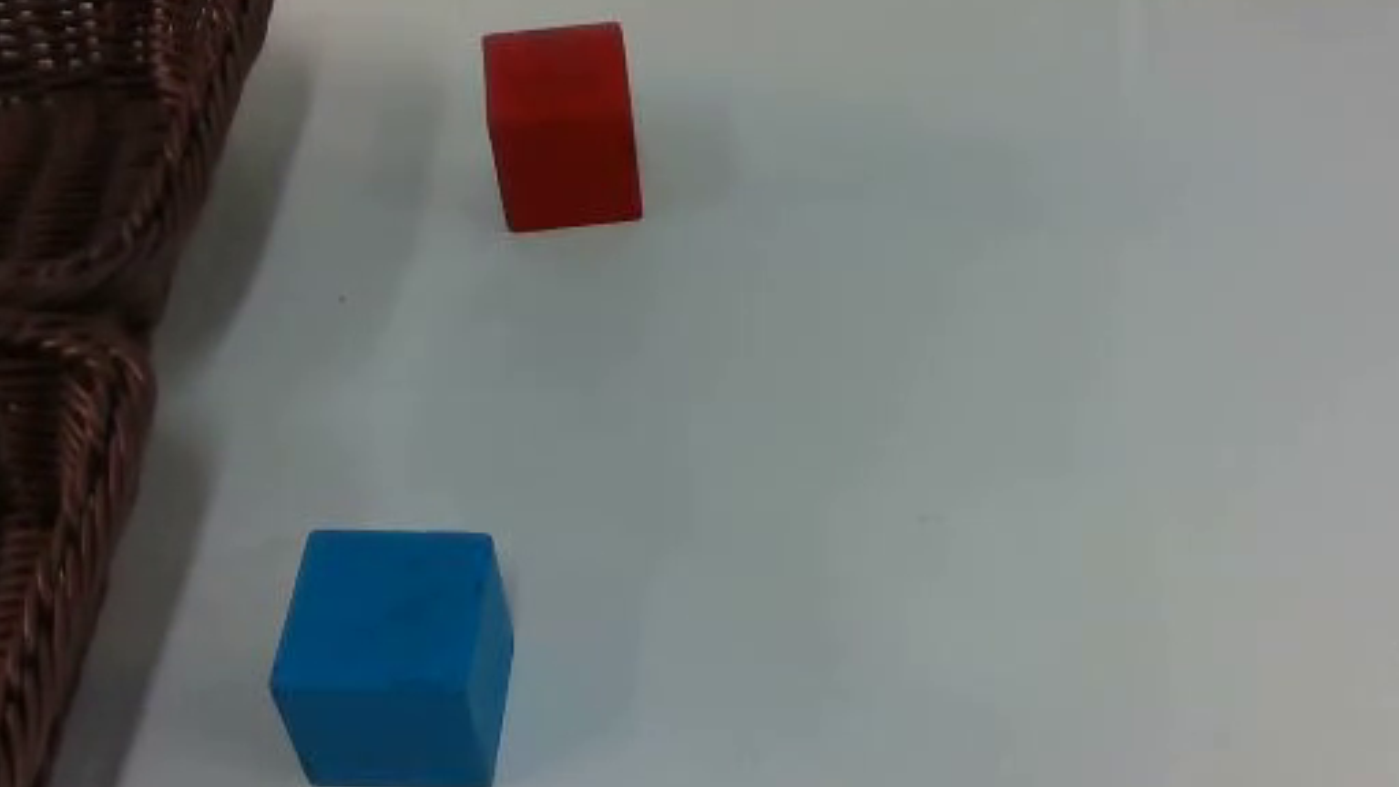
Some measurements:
<question>What's the actual width across the red cube at pixel (564,124)?
a: 2.6 in
b: 1.8 in</question>
<answer>b: 1.8 in</answer>
<question>What does the red cube at pixel (564,124) measure lengthwise?
a: 2.7 in
b: 1.5 in</question>
<answer>a: 2.7 in</answer>
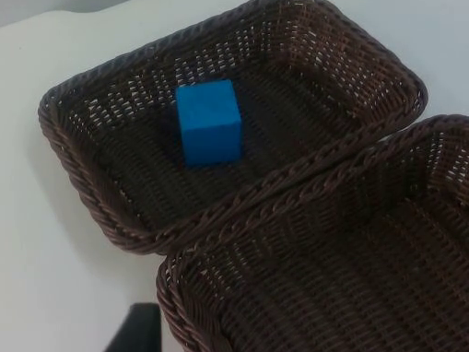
<question>What's the actual width across the blue cube at pixel (210,121)?
a: 1.2 in
b: 2.0 in
c: 0.7 in</question>
<answer>b: 2.0 in</answer>
<question>What does the blue cube at pixel (210,121) measure lengthwise?
a: 2.8 in
b: 1.8 in</question>
<answer>a: 2.8 in</answer>
